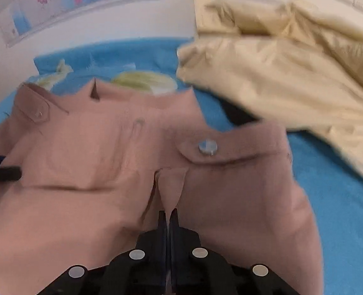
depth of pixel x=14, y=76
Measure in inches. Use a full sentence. From where the picture was taken, pixel x=14, y=76 is about 23.3 inches away.
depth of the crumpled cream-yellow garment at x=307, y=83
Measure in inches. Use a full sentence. From where the picture was taken, the crumpled cream-yellow garment at x=307, y=83 is about 5.9 inches away.
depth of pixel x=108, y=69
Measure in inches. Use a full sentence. From where the picture was taken, pixel x=108, y=69 is about 14.0 inches away.
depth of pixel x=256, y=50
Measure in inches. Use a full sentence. From where the picture was taken, pixel x=256, y=50 is about 7.0 inches away.
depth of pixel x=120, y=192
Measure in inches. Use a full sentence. From where the picture was taken, pixel x=120, y=192 is about 5.9 inches away.
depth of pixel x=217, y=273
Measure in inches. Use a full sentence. From where the picture was taken, pixel x=217, y=273 is about 2.4 inches away.
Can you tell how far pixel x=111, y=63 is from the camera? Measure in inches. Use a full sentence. Judging by eye, pixel x=111, y=63 is 15.5 inches from the camera.
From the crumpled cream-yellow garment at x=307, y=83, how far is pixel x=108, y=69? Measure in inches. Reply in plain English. Straight-line distance, the crumpled cream-yellow garment at x=307, y=83 to pixel x=108, y=69: 13.7 inches.
